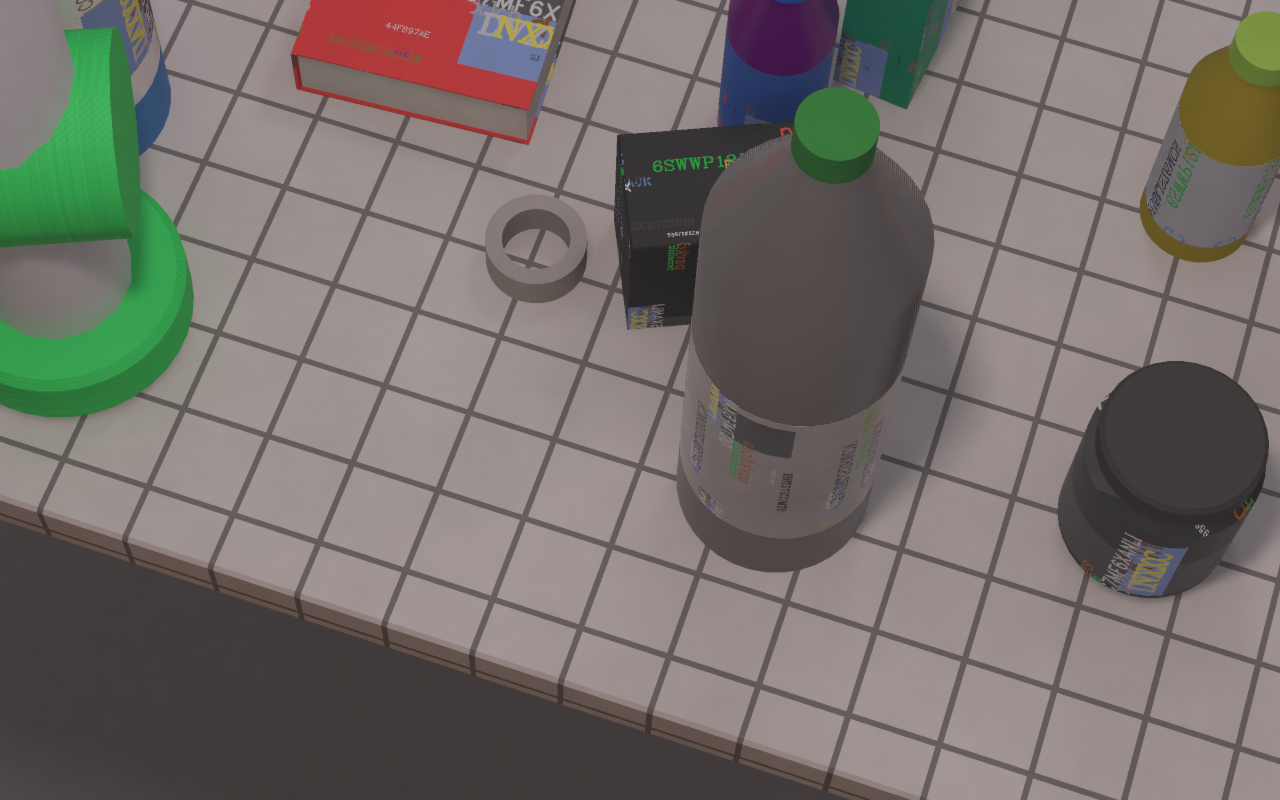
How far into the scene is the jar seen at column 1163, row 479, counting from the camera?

111.2 centimetres.

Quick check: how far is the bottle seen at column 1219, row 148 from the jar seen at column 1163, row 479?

16.3 centimetres.

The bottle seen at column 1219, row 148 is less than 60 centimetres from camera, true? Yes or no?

No.

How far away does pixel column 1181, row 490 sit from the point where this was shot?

111.0 centimetres.

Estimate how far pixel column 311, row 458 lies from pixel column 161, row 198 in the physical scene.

15.6 centimetres.

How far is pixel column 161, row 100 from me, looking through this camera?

126.8 centimetres.

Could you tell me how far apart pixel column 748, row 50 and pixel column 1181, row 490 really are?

27.8 centimetres.

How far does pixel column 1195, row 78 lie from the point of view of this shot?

118.0 centimetres.

